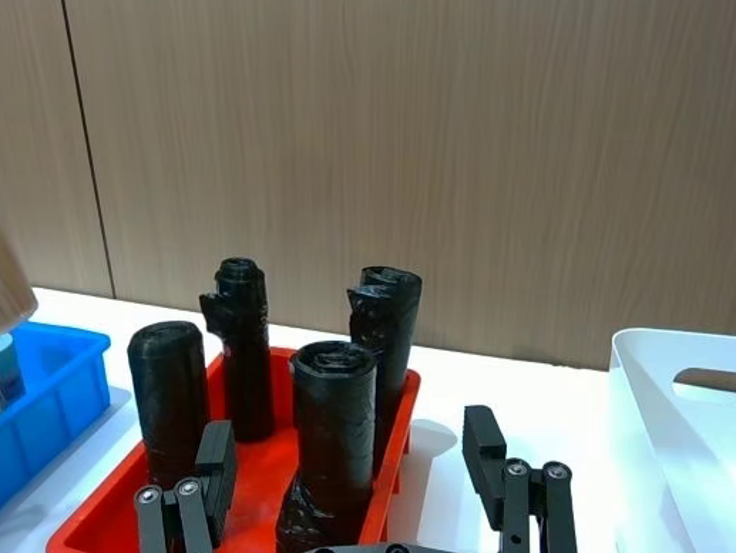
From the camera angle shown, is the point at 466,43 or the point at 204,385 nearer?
the point at 204,385

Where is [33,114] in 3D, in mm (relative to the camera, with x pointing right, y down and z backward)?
(-423, -204, -675)

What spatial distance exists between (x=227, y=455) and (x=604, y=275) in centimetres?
50.5

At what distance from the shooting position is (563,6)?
0.49 meters

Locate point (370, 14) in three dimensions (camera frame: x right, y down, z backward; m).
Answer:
(0.003, -0.252, -0.530)

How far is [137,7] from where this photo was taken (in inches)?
23.14

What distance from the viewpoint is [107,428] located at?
1.672ft

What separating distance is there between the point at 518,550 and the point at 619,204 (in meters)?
0.48

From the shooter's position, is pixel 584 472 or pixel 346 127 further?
pixel 346 127

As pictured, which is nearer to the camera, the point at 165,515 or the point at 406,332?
the point at 165,515

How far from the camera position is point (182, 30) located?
585 millimetres

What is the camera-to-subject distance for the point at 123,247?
0.72 m

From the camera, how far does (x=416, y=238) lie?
610 millimetres

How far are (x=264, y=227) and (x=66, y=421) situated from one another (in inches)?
11.48

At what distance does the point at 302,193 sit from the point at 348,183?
0.06 m

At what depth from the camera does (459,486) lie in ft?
1.50

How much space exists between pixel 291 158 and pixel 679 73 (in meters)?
0.38

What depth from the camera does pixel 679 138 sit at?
0.51 m

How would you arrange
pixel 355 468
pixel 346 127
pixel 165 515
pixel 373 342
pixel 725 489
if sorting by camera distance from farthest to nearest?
pixel 346 127 → pixel 725 489 → pixel 373 342 → pixel 355 468 → pixel 165 515

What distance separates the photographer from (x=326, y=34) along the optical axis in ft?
1.80

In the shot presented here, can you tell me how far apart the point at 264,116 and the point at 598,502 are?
1.568 ft

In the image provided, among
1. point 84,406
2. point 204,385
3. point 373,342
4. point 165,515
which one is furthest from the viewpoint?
point 84,406

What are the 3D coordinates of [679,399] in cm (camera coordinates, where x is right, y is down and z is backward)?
(25.0, 9.9, -46.6)
